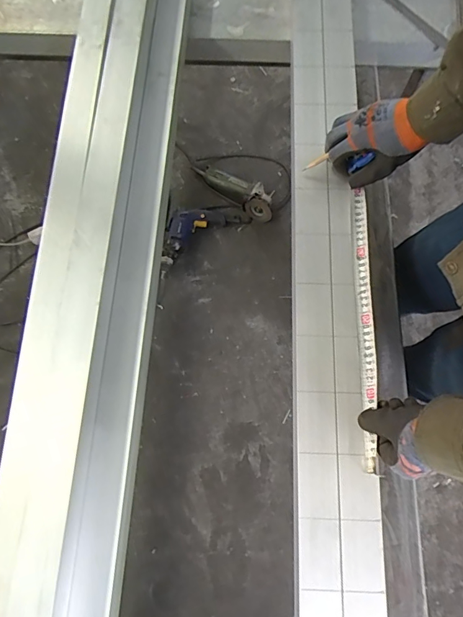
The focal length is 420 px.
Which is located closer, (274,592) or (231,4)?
(231,4)

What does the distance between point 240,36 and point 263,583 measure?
1245 millimetres

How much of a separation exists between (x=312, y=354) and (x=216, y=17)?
25.00 inches

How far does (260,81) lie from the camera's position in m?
1.42

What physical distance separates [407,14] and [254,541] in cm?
123.3

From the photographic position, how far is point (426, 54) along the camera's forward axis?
0.76 metres

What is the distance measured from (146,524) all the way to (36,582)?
2.344ft

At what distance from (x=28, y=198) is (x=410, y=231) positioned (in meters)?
1.24

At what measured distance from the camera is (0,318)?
126.0 cm

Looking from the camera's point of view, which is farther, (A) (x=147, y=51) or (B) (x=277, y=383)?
(B) (x=277, y=383)

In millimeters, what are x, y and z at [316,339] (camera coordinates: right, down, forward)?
(115, 42, 560)

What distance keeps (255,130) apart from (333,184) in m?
0.91

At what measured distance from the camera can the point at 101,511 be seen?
1.724ft

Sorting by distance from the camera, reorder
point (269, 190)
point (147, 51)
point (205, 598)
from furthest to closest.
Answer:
1. point (269, 190)
2. point (205, 598)
3. point (147, 51)

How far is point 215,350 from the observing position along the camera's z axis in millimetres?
1245

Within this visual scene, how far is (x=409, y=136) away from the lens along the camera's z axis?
0.53m

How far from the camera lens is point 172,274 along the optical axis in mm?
1288

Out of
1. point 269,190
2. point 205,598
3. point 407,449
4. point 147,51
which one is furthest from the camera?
point 269,190

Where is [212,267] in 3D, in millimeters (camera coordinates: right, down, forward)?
(-59, -127, 1302)

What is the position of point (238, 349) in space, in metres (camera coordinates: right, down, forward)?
(0.021, 0.123, 1.240)

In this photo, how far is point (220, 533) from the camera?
1.11 metres

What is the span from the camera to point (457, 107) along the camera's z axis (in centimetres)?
47.1

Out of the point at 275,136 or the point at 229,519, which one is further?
the point at 275,136
